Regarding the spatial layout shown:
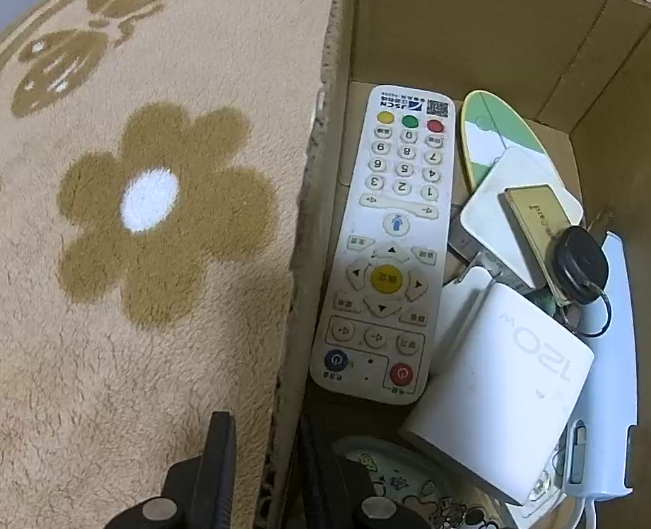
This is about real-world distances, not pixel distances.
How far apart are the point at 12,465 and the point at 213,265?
13.5cm

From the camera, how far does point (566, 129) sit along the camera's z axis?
219 millimetres

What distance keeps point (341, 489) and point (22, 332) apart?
0.172 meters

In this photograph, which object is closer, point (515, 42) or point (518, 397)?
point (518, 397)

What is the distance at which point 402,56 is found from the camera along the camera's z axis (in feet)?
0.656

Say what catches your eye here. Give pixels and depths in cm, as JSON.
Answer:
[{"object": "white charger block", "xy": [505, 390], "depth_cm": 13.0}, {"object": "white remote", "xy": [389, 248], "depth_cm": 16.2}, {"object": "black key fob", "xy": [581, 274], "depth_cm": 13.8}]

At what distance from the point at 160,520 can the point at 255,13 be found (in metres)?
0.280

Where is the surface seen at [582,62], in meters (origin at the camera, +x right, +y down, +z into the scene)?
(0.128, -0.101, 0.171)

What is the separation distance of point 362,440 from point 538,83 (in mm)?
192

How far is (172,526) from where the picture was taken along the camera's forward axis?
0.066m

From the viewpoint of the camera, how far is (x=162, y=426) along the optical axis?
158 millimetres

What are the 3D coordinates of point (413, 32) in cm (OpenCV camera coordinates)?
(4.5, -11.0, 18.4)

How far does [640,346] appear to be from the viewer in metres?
0.143

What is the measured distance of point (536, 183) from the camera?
0.562 ft

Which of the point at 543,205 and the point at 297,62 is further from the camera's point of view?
the point at 297,62

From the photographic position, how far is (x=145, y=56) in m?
0.238

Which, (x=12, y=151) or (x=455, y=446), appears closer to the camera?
(x=455, y=446)

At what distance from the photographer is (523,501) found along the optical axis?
11.7 centimetres
